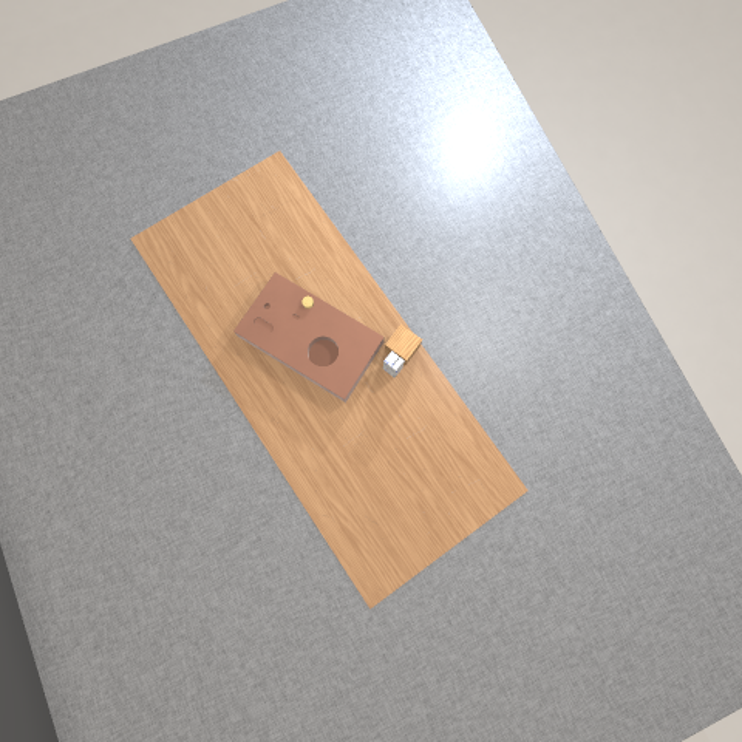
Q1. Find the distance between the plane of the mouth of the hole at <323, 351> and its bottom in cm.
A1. 2

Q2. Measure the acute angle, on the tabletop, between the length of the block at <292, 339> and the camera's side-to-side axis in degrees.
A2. 32

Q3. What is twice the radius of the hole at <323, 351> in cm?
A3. 5

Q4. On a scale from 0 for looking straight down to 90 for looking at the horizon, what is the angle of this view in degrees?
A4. 12

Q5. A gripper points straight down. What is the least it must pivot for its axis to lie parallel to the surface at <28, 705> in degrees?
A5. 0

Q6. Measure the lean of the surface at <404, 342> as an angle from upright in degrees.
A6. 90

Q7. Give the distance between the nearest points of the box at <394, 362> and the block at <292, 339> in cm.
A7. 2

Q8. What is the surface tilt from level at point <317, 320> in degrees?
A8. 0

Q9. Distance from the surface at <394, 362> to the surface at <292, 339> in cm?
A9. 16

